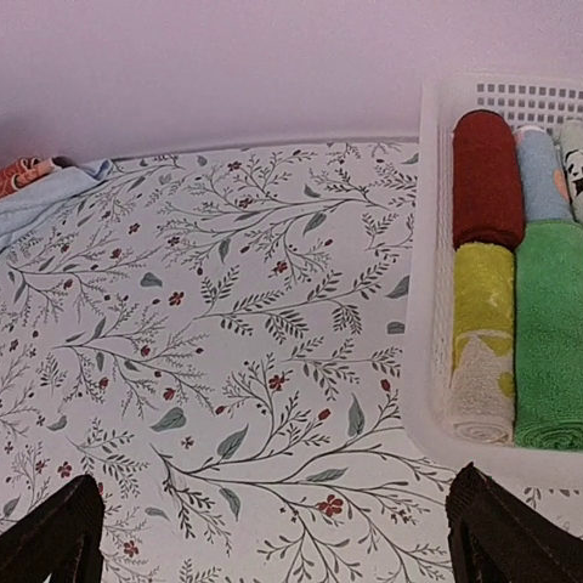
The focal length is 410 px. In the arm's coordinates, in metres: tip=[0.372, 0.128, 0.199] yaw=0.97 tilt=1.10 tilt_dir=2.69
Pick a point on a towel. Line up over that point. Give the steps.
Towel: pixel (561, 361)
Spot straight below the gripper: (358, 528)
Error right in the picture: about 0.135 m
Error up in the picture: about 0.065 m
Picture right, in the arm's axes = (cos(yaw), sin(yaw)) = (cos(0.97), sin(0.97)) = (0.565, 0.825)
Picture up, in the arm's axes = (-sin(yaw), cos(yaw)) = (-0.825, 0.565)
Move = error right * picture right + error up * picture up = 0.135 * (0.565, 0.825) + 0.065 * (-0.825, 0.565) = (0.023, 0.148) m
Target = tip + move = (0.372, 0.128) + (0.023, 0.148) = (0.395, 0.276) m
Length of the move = sqrt(0.023^2 + 0.148^2) = 0.150 m
Lined up before moving (within 0.02 m)? 0.150 >= 0.02, so no
